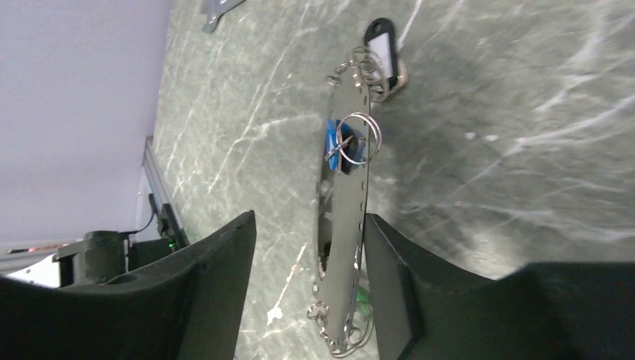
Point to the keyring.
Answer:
(364, 301)

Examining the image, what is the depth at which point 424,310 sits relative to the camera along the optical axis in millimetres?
65

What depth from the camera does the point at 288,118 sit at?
11.37 inches

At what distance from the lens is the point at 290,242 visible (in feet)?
0.959

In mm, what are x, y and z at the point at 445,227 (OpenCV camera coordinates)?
(67, 27, 177)

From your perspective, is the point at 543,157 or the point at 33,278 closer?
the point at 543,157

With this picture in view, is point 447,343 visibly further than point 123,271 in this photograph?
No

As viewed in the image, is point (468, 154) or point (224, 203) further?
point (224, 203)

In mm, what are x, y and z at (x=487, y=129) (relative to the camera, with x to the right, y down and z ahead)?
(81, -24, 159)

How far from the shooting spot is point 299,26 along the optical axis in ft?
0.897

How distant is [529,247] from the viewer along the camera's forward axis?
0.479 ft

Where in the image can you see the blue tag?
(331,139)

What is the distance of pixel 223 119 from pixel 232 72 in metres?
0.057

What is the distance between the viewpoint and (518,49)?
0.147 meters

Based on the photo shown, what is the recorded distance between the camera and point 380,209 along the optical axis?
0.211 meters

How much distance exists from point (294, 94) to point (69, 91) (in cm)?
51.7

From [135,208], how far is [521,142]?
839 millimetres

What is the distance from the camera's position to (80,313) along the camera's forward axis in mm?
47

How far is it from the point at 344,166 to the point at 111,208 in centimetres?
76.1
